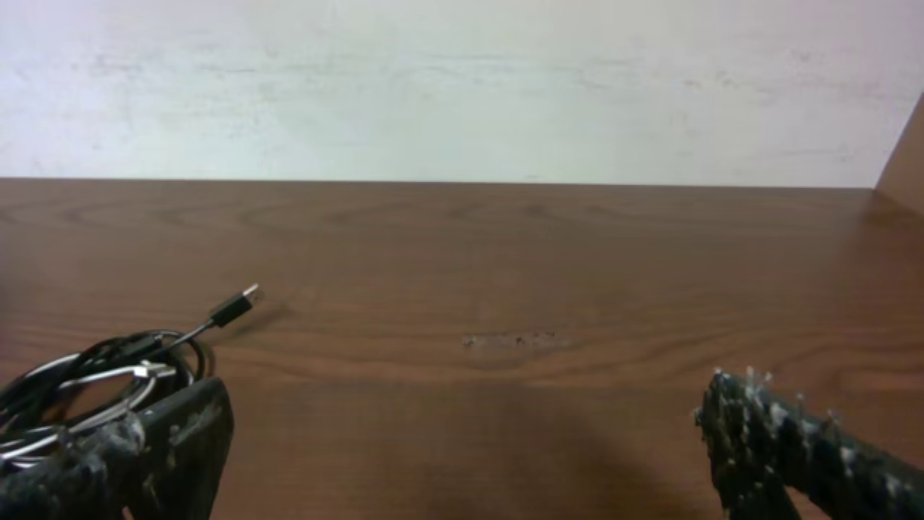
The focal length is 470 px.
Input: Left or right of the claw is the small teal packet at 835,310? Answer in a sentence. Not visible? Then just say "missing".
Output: missing
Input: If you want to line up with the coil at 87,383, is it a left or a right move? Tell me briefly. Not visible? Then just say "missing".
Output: Left, no doubt.
